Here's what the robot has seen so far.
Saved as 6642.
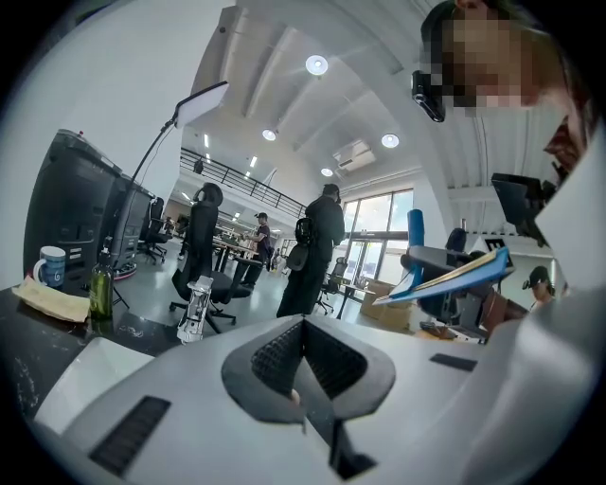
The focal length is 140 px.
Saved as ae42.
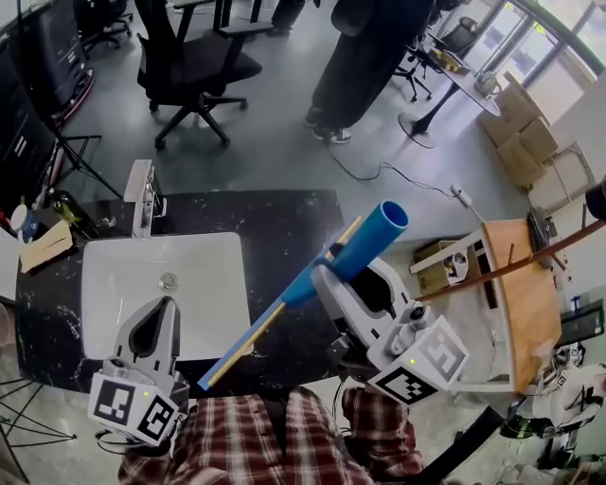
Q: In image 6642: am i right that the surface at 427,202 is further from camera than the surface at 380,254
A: No.
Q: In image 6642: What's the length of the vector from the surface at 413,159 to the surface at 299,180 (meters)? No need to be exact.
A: 5.0m.
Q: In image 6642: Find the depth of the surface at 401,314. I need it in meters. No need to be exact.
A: 2.9m.
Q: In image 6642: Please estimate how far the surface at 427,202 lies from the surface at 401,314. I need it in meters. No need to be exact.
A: 3.2m.
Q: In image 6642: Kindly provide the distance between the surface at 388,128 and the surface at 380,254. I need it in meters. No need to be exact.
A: 4.2m.
